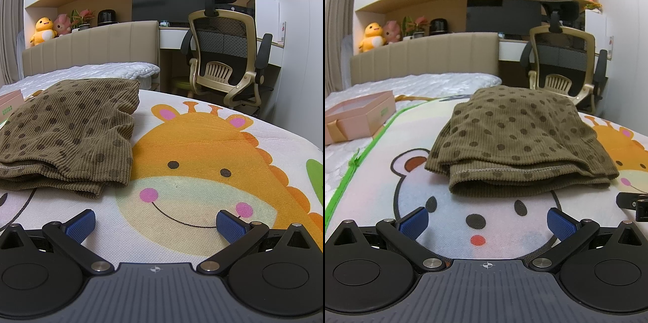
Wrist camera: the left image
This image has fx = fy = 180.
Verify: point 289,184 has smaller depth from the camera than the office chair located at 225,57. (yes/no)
Yes.
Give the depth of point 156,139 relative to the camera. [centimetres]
24.8 centimetres.
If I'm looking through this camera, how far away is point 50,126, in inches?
8.0 inches.
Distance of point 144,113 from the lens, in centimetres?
31.6 centimetres.
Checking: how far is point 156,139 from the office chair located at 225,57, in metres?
1.035 metres.
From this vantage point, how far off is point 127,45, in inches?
44.2 inches.
